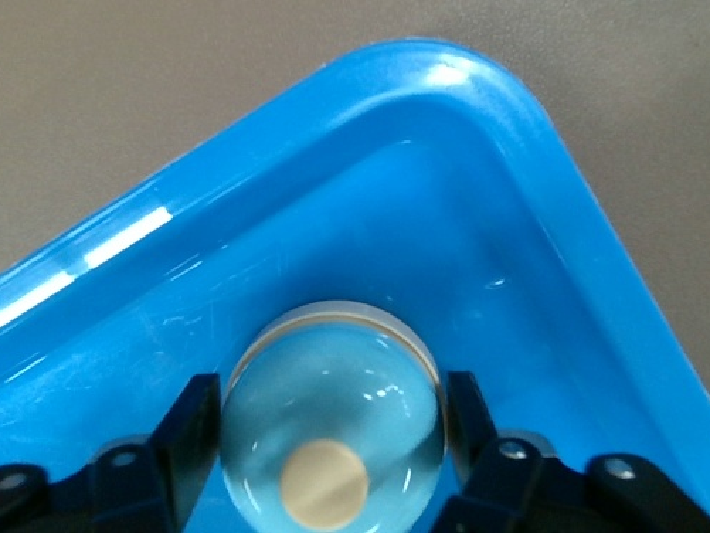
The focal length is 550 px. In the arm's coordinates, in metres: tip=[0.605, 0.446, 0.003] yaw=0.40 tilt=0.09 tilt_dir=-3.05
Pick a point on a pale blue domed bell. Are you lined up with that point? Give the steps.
Pale blue domed bell: pixel (333, 400)
Going straight down, the gripper lands at: (332, 394)
Error right in the image ≈ 0.005 m
Error up in the image ≈ 0.015 m
Image right, in the arm's axes = (cos(yaw), sin(yaw)) = (cos(0.40), sin(0.40)) = (0.921, 0.389)
Image up, in the arm's axes = (-sin(yaw), cos(yaw)) = (-0.389, 0.921)
Move = error right * image right + error up * image up = 0.005 * (0.921, 0.389) + 0.015 * (-0.389, 0.921) = (-0.001, 0.016) m
Goal = tip + move = (0.605, 0.446) + (-0.001, 0.016) = (0.604, 0.462) m
Length of the move = sqrt((-0.001)^2 + 0.016^2) = 0.016 m
Lined up (within 0.02 m)? 0.016 < 0.02, so yes
